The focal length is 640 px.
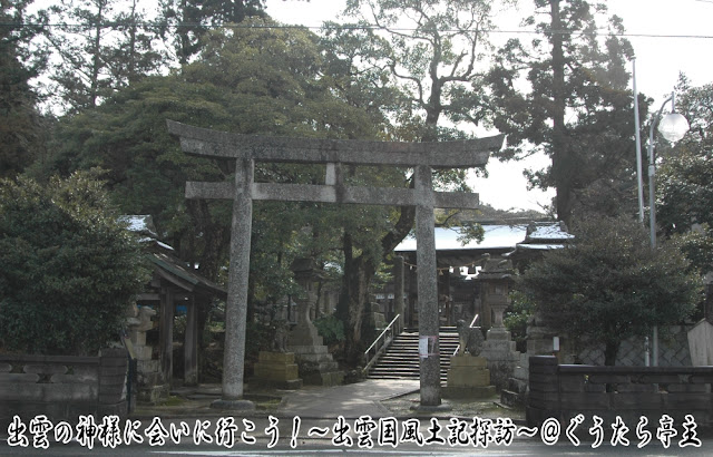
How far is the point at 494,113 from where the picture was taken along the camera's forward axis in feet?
87.6

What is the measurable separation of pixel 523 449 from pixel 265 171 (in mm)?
13614

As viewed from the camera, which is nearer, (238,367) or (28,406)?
(28,406)

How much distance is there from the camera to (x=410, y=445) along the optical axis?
10.4 m

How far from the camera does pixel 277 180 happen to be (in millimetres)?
21203

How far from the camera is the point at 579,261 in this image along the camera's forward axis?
12.8 m

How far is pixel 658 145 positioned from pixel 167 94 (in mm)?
29366

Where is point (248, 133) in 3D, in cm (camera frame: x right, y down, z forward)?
(-326, -289, 1947)

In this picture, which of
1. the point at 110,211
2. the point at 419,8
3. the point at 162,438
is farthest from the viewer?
the point at 419,8

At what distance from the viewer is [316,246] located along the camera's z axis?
22469 millimetres

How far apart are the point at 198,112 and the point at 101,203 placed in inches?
284

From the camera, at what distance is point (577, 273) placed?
12.7 metres

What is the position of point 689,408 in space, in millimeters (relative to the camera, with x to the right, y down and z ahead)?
(5701, 3085, 10992)

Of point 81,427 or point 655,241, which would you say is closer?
point 81,427

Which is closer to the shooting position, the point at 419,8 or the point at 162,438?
the point at 162,438

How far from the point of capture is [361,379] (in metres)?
24.1

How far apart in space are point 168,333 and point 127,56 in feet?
56.7

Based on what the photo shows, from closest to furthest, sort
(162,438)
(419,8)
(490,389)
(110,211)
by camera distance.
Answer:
(162,438) < (110,211) < (490,389) < (419,8)

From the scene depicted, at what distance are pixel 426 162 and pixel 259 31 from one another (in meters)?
11.2

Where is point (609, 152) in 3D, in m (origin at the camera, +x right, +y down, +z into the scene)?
(10.84, -3.26, 27.42)

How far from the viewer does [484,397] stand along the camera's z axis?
18.4 meters

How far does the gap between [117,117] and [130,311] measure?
29.5 ft

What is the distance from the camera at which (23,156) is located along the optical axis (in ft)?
87.3
